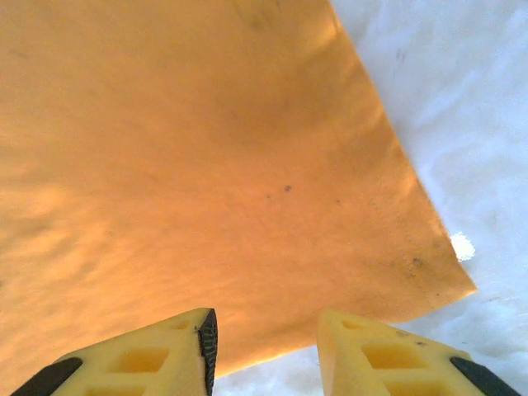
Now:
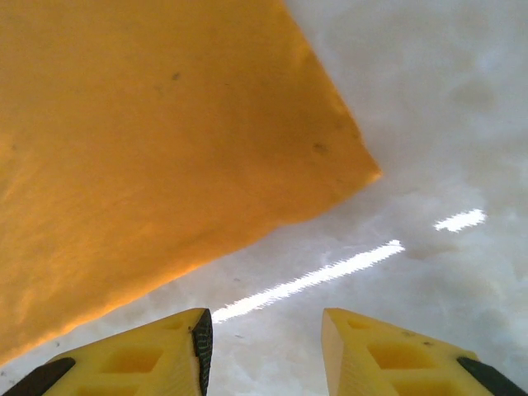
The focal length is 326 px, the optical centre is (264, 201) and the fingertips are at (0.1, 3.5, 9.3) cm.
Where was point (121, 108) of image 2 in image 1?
[229, 209]
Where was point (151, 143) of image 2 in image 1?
[253, 243]
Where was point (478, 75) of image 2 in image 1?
out of view
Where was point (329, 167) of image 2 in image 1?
[427, 280]
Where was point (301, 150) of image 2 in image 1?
[402, 263]
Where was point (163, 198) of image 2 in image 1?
[258, 290]
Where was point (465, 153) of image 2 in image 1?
out of view
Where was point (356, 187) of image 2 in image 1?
[451, 299]
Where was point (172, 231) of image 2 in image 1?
[262, 320]
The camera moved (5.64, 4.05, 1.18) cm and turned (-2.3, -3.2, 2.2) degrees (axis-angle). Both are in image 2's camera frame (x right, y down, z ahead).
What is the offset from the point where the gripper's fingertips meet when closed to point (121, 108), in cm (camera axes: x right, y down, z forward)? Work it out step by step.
Match in image 1: (229, 209)
Lens distortion: small
Without the rotation = (229, 209) rotated by (2.3, 3.2, -2.2) degrees = (247, 197)
Parallax in x = 247 − 121 = 126 px
Pixels from centre = 247 − 264 = -17 px
Depth = (focal length × move right − pixels from centre × move ahead) ÷ parallax = (326 × 5.64 − (-17) × 1.18) ÷ 126 = (1838.64 − (-20.06)) ÷ 126 = 1858.7 ÷ 126 = 14.8 cm
Right of the camera = (x − centre x) × depth ÷ focal length = (121 − 264) × 14.8 ÷ 326 = -6.5 cm
Down from the camera = (y − centre y) × depth ÷ focal length = (108 − 201) × 14.8 ÷ 326 = -4.2 cm
From the fingertips = (right, down, depth) − fingertips = (-6.5, -4.2, 14.8) − (0.1, 3.5, 9.3) = (-6.6, -7.7, 5.5) cm
Would closing now pinch that exact spot? no
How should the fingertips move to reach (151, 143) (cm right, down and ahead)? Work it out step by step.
Match in image 1: (253, 243)
Lens distortion: small
Without the rotation = (253, 243) rotated by (2.3, 3.2, -2.2) degrees = (273, 230)
Parallax in x = 273 − 151 = 122 px
Pixels from centre = 273 − 264 = 9 px
Depth = (focal length × move right − pixels from centre × move ahead) ÷ parallax = (326 × 5.64 − 9 × 1.18) ÷ 122 = (1838.64 − 10.62) ÷ 122 = 1828.02 ÷ 122 = 15.0 cm
Right of the camera = (x − centre x) × depth ÷ focal length = (151 − 264) × 15.0 ÷ 326 = -5.2 cm
Down from the camera = (y − centre y) × depth ÷ focal length = (143 − 201) × 15.0 ÷ 326 = -2.7 cm
From the fingertips = (right, down, depth) − fingertips = (-5.2, -2.7, 15.0) − (0.1, 3.5, 9.3) = (-5.3, -6.2, 5.7) cm
Would closing now pinch that exact spot? no
